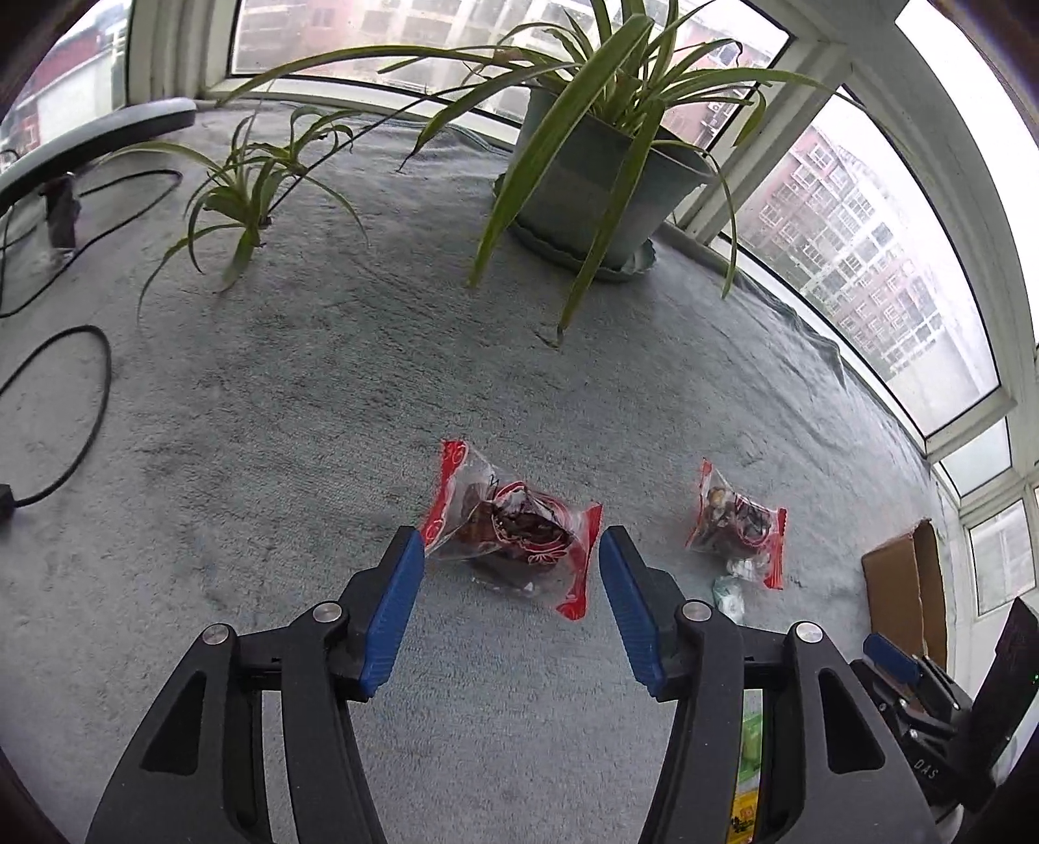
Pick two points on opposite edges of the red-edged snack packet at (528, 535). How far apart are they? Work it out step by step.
Physical span ≈ 6.6 cm
Opposite edges: (436, 495), (588, 562)
Span in the image = √((588 - 436)² + (562 - 495)²) = 166 px
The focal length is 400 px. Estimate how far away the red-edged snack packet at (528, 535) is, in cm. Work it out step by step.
Depth = focal length · physical span / span in the image = 400 · 6.6 / 166 = 15.9 cm
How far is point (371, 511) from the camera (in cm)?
15.5
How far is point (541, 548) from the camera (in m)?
0.146
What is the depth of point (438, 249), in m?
0.242
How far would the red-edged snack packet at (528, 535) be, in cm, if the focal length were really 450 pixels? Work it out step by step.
Depth = focal length · physical span / span in the image = 450 · 6.6 / 166 = 17.9 cm
